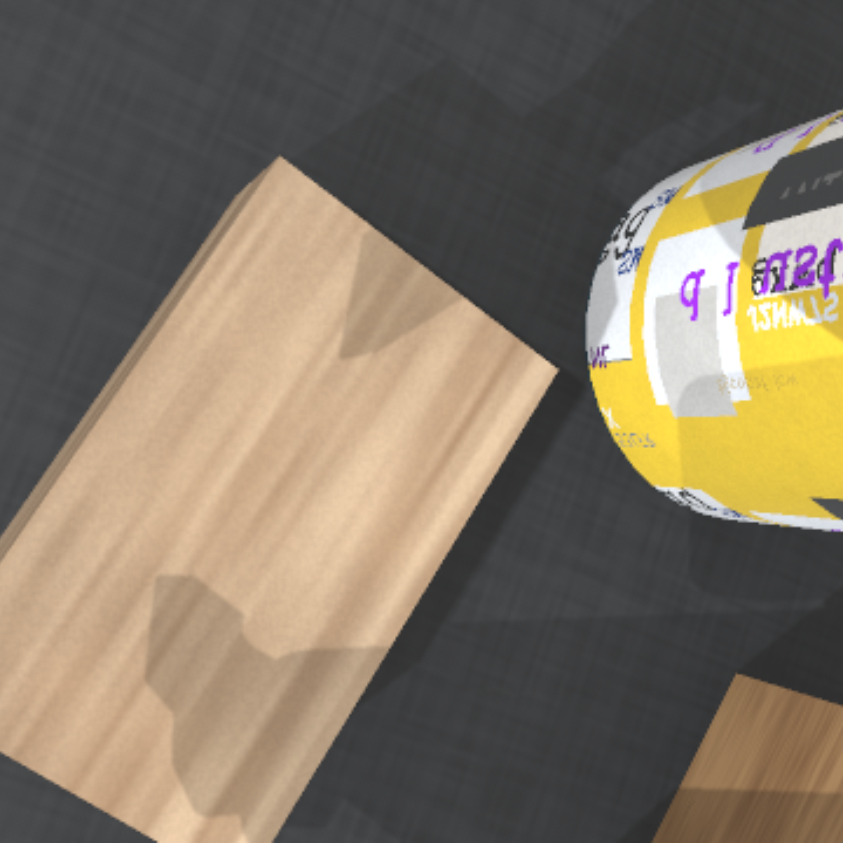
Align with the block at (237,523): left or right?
left
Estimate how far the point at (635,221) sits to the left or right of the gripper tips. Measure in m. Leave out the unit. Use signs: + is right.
0.053
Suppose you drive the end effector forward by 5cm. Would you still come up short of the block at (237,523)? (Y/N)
Y
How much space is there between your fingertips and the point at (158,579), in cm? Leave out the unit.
6.8
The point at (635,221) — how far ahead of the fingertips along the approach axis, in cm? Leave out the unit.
12.0
